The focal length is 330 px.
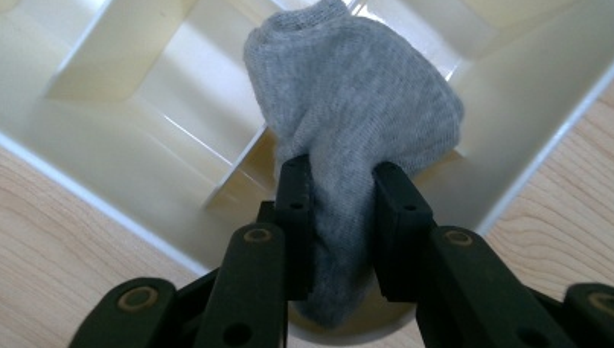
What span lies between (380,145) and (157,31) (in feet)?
0.33

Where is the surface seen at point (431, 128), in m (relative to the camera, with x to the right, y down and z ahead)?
(0.033, -0.012, 0.087)

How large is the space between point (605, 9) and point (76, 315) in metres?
0.24

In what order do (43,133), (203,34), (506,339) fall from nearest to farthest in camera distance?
(506,339) → (43,133) → (203,34)

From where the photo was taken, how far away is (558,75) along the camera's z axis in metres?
0.09

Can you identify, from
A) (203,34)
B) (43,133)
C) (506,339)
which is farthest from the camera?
(203,34)

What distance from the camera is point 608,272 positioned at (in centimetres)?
17.1

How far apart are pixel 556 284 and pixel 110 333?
0.20m

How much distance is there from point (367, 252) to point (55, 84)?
10.4 centimetres

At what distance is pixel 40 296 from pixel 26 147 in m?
0.13

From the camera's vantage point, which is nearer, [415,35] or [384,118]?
[384,118]

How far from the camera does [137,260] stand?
0.16 m

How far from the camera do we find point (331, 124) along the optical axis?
87mm

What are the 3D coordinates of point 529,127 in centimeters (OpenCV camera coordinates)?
(5.9, -1.2, 8.7)

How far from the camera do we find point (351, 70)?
0.278 feet

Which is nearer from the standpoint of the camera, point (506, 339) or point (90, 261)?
point (506, 339)

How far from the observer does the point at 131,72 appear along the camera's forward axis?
13.4 cm

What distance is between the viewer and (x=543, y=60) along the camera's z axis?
102 millimetres

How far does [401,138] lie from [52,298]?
180 mm

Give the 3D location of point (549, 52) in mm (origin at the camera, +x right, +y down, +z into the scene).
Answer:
(76, -38, 102)

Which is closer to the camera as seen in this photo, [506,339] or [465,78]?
[506,339]

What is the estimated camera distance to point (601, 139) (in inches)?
6.30

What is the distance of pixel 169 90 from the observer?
14.7 cm
